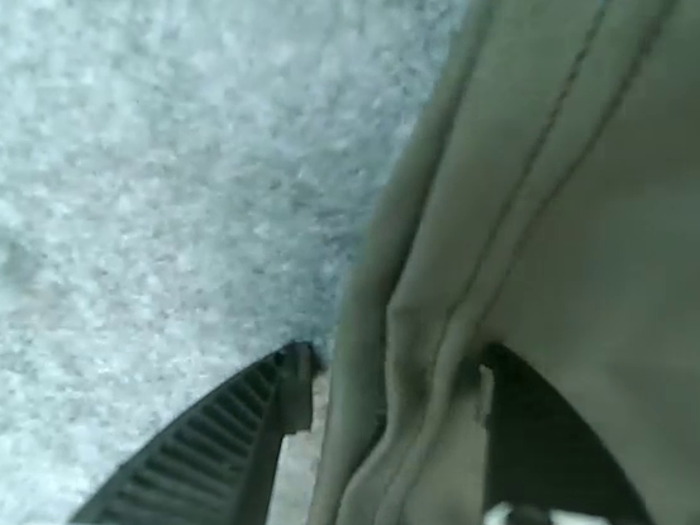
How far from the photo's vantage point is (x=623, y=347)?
146 millimetres

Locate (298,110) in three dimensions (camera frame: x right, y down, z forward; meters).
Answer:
(-0.011, -0.031, 0.118)

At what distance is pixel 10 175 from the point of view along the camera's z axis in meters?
0.12

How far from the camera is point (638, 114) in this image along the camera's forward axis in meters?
0.12

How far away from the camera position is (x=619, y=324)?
0.474ft

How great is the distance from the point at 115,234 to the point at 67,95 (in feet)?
0.10

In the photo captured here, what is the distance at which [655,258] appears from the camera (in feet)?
0.45

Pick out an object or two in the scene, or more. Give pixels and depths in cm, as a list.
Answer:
- shirt (595, 209): 13.3 cm

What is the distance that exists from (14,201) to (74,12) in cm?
4.4

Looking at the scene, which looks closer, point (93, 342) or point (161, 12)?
point (161, 12)

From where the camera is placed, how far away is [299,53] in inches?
4.39

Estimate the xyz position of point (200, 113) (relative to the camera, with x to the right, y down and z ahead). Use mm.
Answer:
(-30, -30, 116)

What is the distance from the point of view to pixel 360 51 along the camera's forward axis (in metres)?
0.11

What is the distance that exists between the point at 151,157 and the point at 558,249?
9.4 cm

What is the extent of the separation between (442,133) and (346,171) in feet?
0.07

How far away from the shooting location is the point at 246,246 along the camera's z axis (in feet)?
0.44
